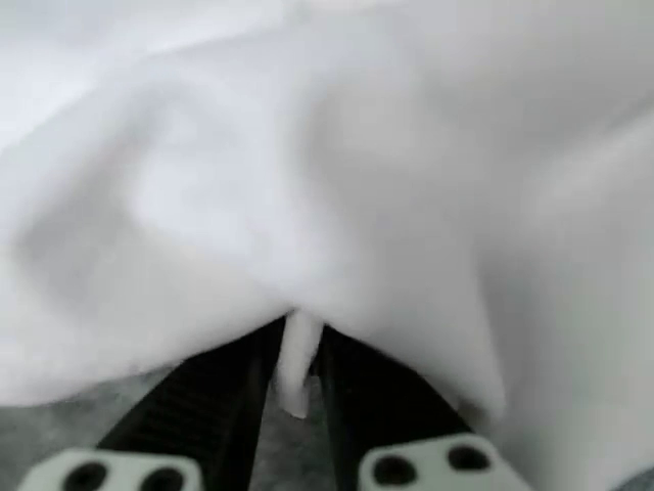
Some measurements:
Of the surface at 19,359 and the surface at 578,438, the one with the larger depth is the surface at 578,438.
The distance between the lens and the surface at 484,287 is 14.8 cm.
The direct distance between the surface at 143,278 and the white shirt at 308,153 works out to 6.0 cm.
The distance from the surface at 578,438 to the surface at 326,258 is 10.9 cm.
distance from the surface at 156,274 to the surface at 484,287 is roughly 10.1 cm
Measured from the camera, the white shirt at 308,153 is 12.6 cm away.
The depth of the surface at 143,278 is 13.5 cm.
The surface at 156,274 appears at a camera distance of 13.5 cm.
